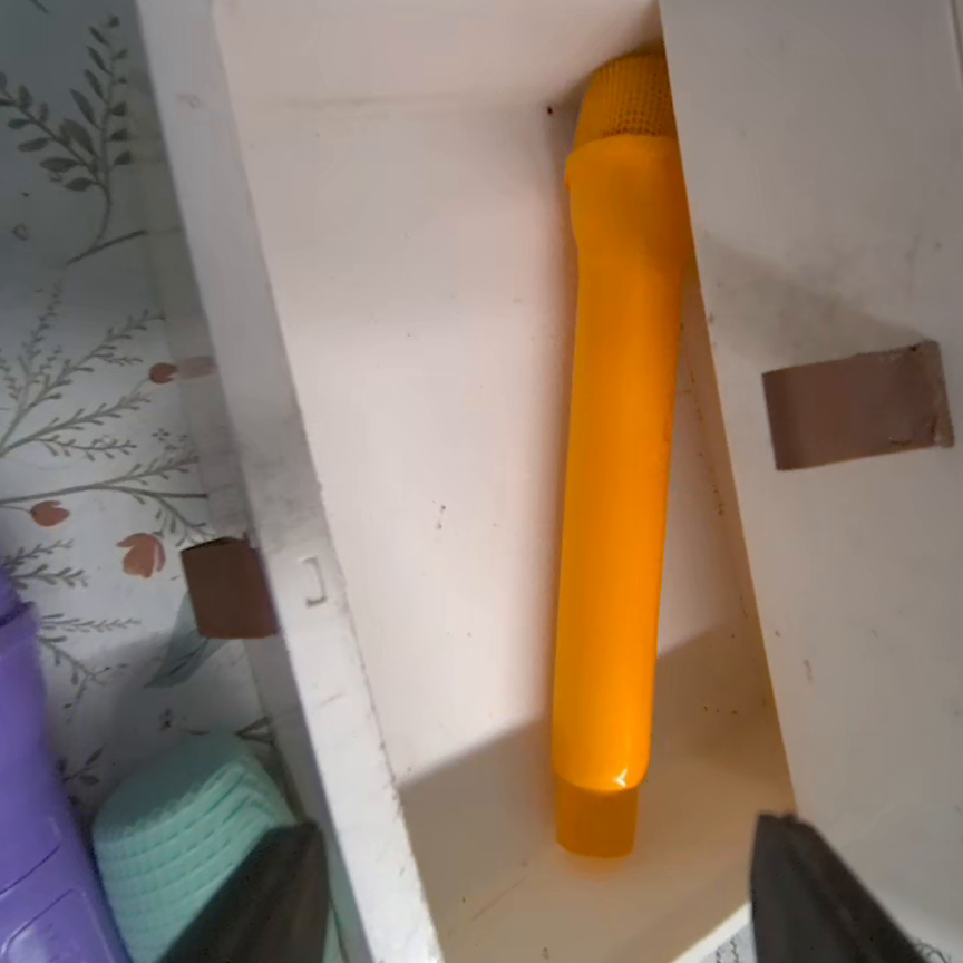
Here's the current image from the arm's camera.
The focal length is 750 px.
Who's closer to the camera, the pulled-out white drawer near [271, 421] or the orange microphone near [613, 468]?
pulled-out white drawer
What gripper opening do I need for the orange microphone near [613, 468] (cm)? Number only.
3.4
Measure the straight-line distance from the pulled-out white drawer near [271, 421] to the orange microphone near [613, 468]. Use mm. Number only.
116
